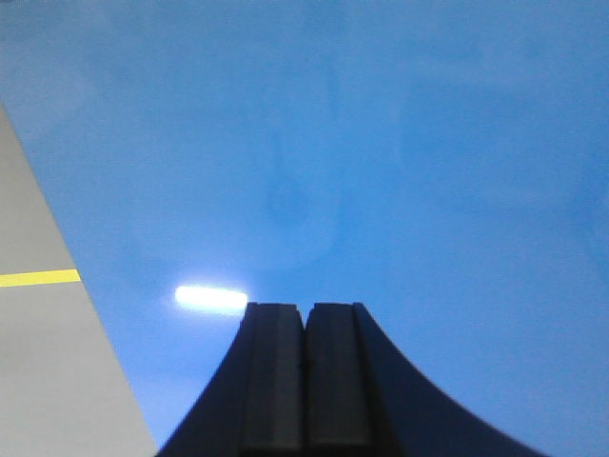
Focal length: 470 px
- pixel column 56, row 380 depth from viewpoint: 102.6 centimeters
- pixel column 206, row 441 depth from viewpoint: 6.9 centimeters
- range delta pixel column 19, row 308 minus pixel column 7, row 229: -27.2 centimeters
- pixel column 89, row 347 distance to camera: 106.9 centimeters
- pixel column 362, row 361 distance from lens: 9.0 centimeters
